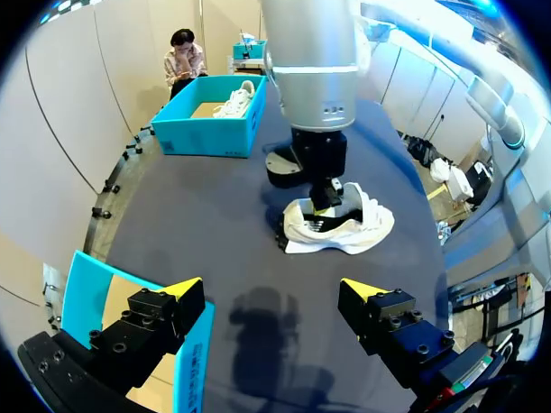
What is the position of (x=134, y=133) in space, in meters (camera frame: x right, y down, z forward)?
(-1.653, -0.877, 1.675)

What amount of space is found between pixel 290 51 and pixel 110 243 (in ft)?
5.731

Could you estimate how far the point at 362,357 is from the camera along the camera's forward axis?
0.281m

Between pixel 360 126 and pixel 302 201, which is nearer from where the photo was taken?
pixel 302 201

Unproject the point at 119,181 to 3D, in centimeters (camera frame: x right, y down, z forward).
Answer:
(-159.8, -26.3, 146.3)

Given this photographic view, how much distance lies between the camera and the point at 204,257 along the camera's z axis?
38.8 cm

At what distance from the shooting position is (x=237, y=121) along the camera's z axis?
44.2 cm

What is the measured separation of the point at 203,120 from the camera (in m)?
0.438

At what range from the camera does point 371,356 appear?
0.280m

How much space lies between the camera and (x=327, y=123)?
192mm

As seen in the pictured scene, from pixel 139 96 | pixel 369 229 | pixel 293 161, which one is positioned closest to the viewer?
pixel 293 161

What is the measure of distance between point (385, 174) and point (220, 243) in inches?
22.00

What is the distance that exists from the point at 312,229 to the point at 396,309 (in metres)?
0.324

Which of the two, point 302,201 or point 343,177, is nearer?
point 302,201

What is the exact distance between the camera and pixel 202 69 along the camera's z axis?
1409 millimetres

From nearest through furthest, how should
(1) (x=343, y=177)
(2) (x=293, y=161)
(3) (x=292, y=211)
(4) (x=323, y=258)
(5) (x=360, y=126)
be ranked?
(2) (x=293, y=161) → (3) (x=292, y=211) → (4) (x=323, y=258) → (1) (x=343, y=177) → (5) (x=360, y=126)

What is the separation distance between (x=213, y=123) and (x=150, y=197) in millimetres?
274

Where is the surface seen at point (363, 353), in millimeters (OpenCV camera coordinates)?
(193, 317, 286)

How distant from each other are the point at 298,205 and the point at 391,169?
0.464 m

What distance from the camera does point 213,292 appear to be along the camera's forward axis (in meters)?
0.349

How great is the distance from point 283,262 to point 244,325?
15.6 centimetres

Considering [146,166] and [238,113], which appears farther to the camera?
[146,166]

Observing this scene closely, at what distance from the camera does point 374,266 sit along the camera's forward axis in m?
0.398
